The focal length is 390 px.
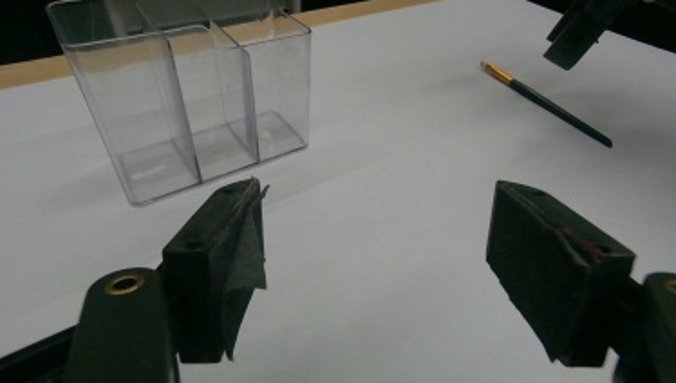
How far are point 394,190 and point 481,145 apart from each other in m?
0.121

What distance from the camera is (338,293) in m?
0.263

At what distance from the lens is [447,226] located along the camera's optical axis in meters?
0.314

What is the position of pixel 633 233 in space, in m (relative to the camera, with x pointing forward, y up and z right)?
(0.316, -0.034, 0.240)

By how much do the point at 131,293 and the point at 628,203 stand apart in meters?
0.403

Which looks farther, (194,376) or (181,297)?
(194,376)

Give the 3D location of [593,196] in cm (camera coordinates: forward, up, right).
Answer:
(34.9, -0.4, 22.9)

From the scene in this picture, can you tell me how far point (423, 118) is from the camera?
17.04 inches

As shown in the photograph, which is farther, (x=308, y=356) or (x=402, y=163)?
(x=402, y=163)

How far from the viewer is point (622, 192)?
1.167 ft

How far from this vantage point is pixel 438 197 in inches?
13.34

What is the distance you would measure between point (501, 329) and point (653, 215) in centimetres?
19.9

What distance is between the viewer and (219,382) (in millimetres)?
215

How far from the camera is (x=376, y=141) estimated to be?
0.396 m

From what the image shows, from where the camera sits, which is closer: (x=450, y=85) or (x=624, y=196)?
(x=624, y=196)

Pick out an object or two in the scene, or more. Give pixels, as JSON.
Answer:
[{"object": "organiser", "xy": [185, 89]}, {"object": "paintbrush", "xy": [548, 103]}]

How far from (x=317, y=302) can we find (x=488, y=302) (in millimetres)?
115

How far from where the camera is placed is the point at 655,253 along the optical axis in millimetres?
302
